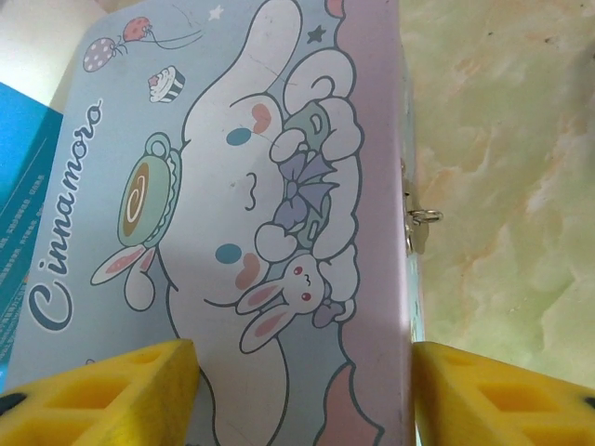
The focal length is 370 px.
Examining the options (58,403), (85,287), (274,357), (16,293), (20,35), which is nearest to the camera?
(58,403)

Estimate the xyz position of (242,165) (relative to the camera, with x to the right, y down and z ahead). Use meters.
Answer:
(-0.016, -0.016, 0.104)

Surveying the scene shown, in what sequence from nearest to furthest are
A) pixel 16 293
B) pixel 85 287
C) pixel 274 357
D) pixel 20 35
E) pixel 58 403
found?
pixel 58 403
pixel 274 357
pixel 85 287
pixel 20 35
pixel 16 293

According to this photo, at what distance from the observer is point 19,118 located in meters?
0.15

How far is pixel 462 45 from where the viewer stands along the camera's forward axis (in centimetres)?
16.5

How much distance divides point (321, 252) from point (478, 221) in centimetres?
8.6

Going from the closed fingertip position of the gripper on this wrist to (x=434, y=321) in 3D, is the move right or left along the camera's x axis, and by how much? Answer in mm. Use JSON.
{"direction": "right", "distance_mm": 52}

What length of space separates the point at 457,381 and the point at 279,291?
0.142 ft

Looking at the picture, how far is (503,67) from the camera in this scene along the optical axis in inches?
6.10

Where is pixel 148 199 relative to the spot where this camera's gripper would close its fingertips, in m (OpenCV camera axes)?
(-0.048, -0.037, 0.018)

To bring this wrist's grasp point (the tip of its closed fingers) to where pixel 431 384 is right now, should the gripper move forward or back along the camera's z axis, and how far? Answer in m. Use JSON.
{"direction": "back", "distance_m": 0.018}

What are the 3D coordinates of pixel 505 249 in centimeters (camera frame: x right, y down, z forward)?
(7.9, 1.0, 13.8)

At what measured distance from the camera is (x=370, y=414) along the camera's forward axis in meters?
0.08

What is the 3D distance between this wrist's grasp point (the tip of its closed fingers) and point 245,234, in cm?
3.1

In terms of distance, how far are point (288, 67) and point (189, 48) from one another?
0.04 m

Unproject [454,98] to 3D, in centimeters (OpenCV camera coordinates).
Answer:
(6.9, -5.5, 16.0)

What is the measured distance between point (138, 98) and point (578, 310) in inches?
6.61

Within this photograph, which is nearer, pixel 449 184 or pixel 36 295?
pixel 36 295

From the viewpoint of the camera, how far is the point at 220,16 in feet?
0.40

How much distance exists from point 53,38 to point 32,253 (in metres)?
0.10

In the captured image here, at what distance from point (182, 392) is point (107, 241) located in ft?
0.19

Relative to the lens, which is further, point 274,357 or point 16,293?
point 16,293

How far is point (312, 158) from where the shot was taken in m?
0.10

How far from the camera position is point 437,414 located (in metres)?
0.07

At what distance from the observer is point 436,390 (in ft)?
0.25

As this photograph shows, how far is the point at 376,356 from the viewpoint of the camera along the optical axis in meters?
0.08
